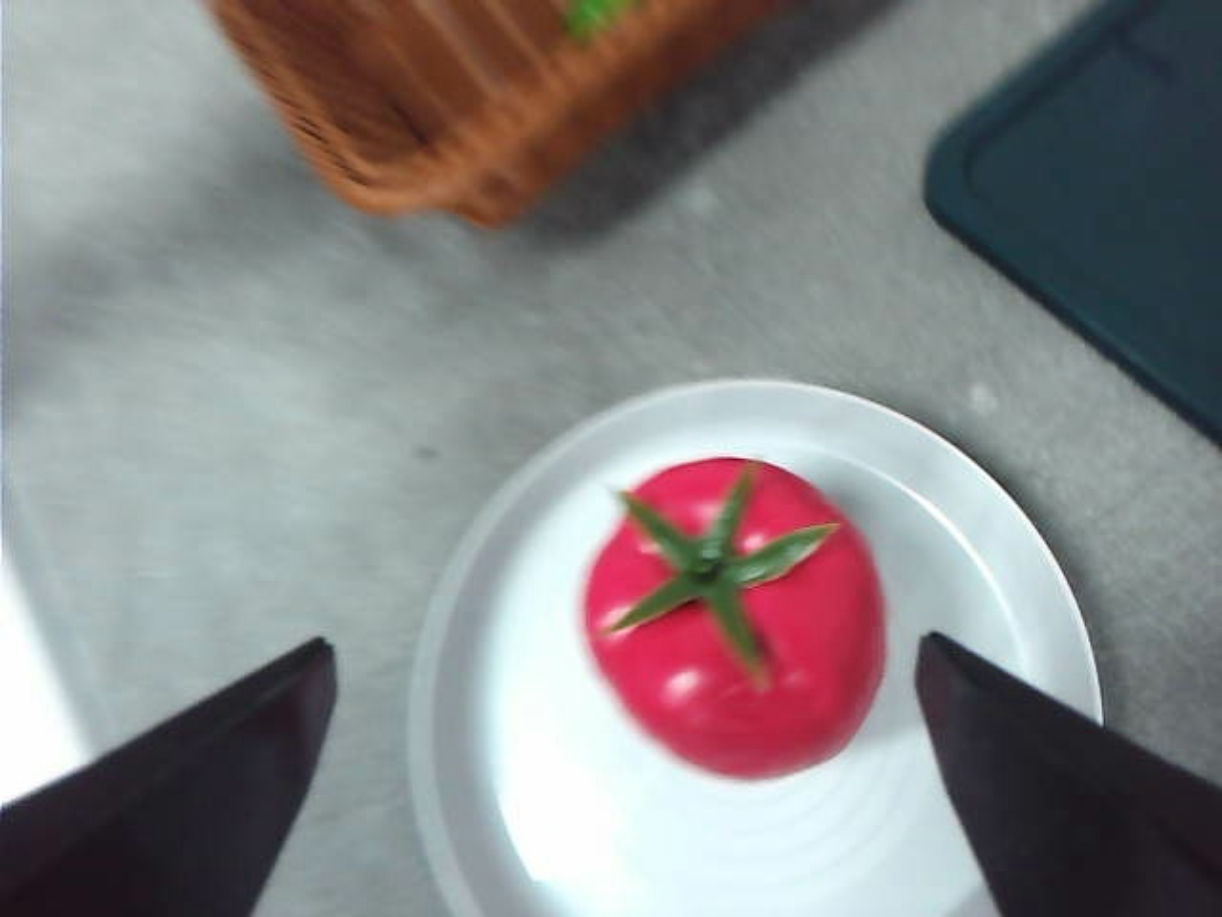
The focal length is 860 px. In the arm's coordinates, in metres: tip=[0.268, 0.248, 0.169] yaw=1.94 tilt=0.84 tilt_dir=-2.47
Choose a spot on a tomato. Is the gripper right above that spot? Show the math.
Tomato: pixel (736, 639)
Going straight down, the gripper lands at: (736, 728)
Offset right in the image ≈ 0.003 m
Offset up in the image ≈ 0.018 m
Image right, in the arm's axes = (cos(yaw), sin(yaw)) = (cos(1.94), sin(1.94)) = (-0.361, 0.933)
Image up, in the arm's axes = (-sin(yaw), cos(yaw)) = (-0.933, -0.361)
Move = offset right · image right + offset up · image up = 0.003 · (-0.361, 0.933) + 0.018 · (-0.933, -0.361) = (-0.018, -0.004) m
Target = tip + move = (0.268, 0.248) + (-0.018, -0.004) = (0.250, 0.244) m
Length of the move = √((-0.018)² + (-0.004)²) = 0.018 m
Lined up (within 0.02 m)? 0.018 < 0.02, so yes
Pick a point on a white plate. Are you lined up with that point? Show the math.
White plate: pixel (554, 810)
Going straight down, the gripper lands at: (736, 728)
Offset right in the image ≈ -0.065 m
Offset up in the image ≈ -0.015 m
Image right, in the arm's axes = (cos(yaw), sin(yaw)) = (cos(1.94), sin(1.94)) = (-0.361, 0.933)
Image up, in the arm's axes = (-sin(yaw), cos(yaw)) = (-0.933, -0.361)
Move = offset right · image right + offset up · image up = -0.065 · (-0.361, 0.933) + (-0.015) · (-0.933, -0.361) = (0.037, -0.055) m
Target = tip + move = (0.268, 0.248) + (0.037, -0.055) = (0.305, 0.193) m
Length of the move = √(0.037² + (-0.055)²) = 0.066 m
Lined up (within 0.02 m)? 0.066 ≥ 0.02, so no
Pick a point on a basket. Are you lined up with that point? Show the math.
Basket: pixel (455, 106)
Going straight down, the gripper lands at: (736, 728)
Offset right in the image ≈ -0.114 m
Offset up in the image ≈ 0.256 m
Image right, in the arm's axes = (cos(yaw), sin(yaw)) = (cos(1.94), sin(1.94)) = (-0.361, 0.933)
Image up, in the arm's axes = (-sin(yaw), cos(yaw)) = (-0.933, -0.361)
Move = offset right · image right + offset up · image up = -0.114 · (-0.361, 0.933) + 0.256 · (-0.933, -0.361) = (-0.198, -0.199) m
Target = tip + move = (0.268, 0.248) + (-0.198, -0.199) = (0.070, 0.049) m
Length of the move = √((-0.198)² + (-0.199)²) = 0.281 m
Lined up (within 0.02 m)? 0.281 ≥ 0.02, so no
